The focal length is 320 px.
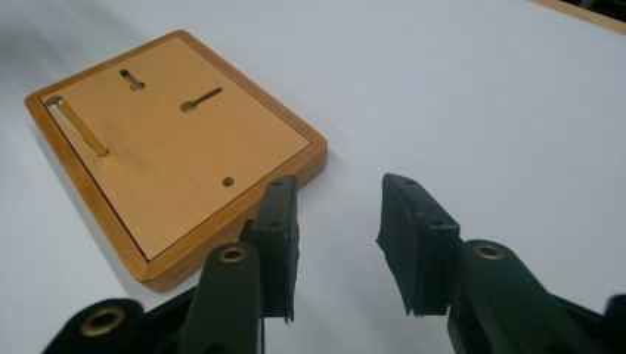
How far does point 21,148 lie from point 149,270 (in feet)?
0.500

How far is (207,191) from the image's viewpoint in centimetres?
16.9

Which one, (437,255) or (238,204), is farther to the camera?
(238,204)

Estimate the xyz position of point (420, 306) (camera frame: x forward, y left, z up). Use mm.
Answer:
(78, -26, -32)

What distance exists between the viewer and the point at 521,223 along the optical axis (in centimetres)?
18.3

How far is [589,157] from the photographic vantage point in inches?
8.26

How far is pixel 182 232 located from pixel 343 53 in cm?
19.8

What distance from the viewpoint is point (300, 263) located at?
6.67 inches

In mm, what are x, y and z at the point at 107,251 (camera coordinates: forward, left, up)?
(173, 112, -41)

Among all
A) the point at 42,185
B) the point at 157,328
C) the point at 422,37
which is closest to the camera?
the point at 157,328

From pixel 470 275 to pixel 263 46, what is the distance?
0.868 feet

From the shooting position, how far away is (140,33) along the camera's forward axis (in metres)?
0.292

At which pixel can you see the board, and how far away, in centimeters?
(177, 140), 19.0 centimeters

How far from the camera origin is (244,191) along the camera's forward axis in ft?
0.554

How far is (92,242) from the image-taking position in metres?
0.176

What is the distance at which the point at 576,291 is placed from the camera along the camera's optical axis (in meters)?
0.161

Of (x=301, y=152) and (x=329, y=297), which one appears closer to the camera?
(x=329, y=297)

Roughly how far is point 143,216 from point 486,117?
0.231 metres
